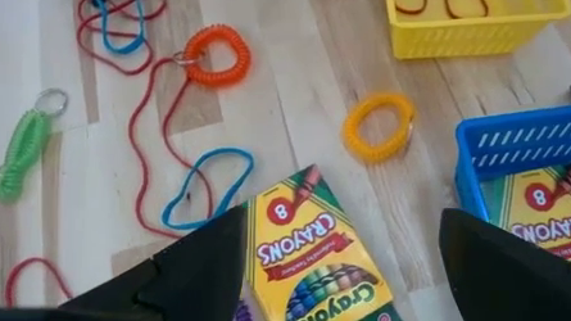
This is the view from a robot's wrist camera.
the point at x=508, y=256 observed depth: 0.074 metres
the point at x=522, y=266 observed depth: 0.070 metres
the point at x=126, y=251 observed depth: 0.278 metres
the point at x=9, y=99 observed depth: 0.330 metres
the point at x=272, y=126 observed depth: 0.301 metres
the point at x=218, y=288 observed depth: 0.083 metres
